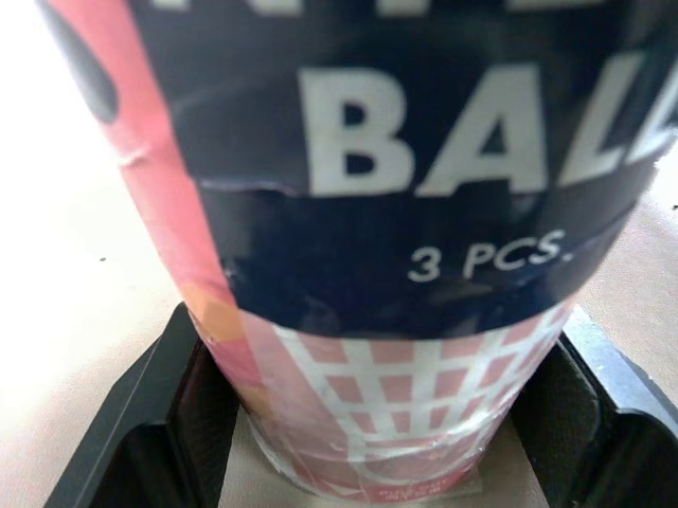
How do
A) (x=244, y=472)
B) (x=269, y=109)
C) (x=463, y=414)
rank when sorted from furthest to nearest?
(x=244, y=472) → (x=463, y=414) → (x=269, y=109)

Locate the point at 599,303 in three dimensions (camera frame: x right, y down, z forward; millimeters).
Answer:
(60, 11, 96)

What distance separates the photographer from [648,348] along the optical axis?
3.48 inches

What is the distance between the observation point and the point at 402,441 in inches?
2.38

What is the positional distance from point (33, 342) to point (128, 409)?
0.056 metres

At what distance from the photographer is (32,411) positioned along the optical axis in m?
0.085

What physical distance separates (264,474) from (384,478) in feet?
0.084

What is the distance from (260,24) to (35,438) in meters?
0.091

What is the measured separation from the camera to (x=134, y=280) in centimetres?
10.6

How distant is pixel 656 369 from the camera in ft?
0.279

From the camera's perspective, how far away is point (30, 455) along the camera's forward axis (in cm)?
8.0

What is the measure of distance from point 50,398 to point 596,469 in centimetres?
10.3

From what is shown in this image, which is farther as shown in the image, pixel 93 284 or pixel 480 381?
pixel 93 284

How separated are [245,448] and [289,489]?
0.012m

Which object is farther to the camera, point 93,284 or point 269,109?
point 93,284

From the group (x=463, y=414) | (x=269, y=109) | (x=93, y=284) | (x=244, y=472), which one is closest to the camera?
(x=269, y=109)

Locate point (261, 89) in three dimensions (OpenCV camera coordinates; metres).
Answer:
(-0.007, -0.014, 0.036)

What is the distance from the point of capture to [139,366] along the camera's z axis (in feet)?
0.210

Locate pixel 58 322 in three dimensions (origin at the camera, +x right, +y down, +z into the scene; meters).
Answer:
(-0.068, 0.016, 0.099)

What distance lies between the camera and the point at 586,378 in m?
0.061

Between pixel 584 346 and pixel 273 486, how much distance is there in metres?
0.060

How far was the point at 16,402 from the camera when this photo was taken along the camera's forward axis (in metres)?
0.086
